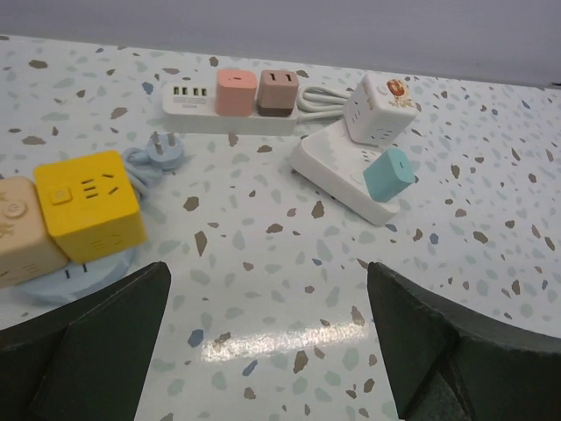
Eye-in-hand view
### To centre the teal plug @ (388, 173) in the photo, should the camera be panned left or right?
Right.

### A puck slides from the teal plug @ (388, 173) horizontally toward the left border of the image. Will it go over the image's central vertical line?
Yes.

